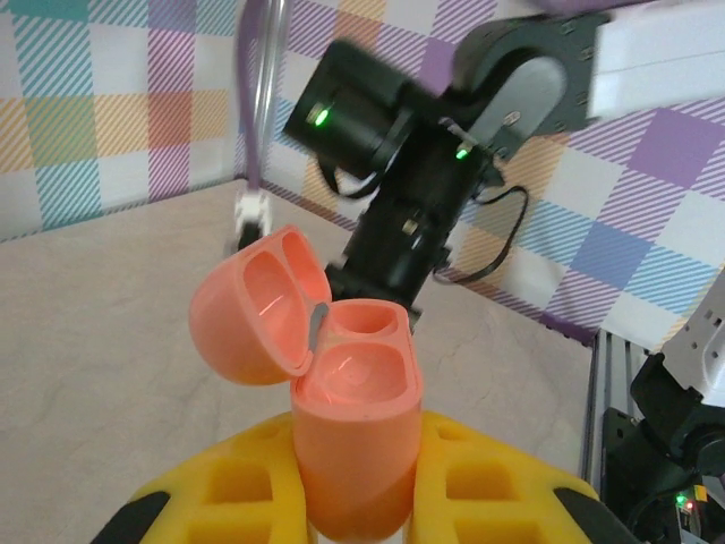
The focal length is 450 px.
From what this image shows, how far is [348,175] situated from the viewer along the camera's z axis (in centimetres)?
27.4

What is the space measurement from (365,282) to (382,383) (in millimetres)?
180

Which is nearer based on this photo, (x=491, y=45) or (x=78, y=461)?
(x=491, y=45)

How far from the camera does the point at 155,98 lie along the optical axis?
2.238 feet

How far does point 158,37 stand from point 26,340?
0.461 m

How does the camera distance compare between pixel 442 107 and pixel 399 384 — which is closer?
pixel 399 384

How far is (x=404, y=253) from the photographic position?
26.8 centimetres

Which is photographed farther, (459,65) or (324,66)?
(459,65)

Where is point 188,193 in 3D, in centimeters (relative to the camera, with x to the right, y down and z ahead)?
(-31.3, -15.0, 82.9)

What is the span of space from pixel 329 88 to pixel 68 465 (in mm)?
341

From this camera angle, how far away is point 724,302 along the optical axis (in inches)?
14.11

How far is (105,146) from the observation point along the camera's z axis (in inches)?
25.25

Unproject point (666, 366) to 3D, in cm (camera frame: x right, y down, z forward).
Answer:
(28.8, 8.6, 40.8)

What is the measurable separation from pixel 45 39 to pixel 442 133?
0.523 meters

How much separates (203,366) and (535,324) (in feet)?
1.650

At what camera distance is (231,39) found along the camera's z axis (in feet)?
2.507

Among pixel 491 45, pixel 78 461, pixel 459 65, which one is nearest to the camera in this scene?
pixel 491 45

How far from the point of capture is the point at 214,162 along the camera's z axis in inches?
33.83

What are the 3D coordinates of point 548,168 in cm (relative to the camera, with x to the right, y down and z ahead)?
(30.3, -16.5, 69.5)

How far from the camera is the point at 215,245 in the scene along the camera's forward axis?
66.6 cm

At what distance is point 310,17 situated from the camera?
2.592 ft

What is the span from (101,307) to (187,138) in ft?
1.274

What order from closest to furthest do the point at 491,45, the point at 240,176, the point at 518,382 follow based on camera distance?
the point at 491,45 → the point at 518,382 → the point at 240,176
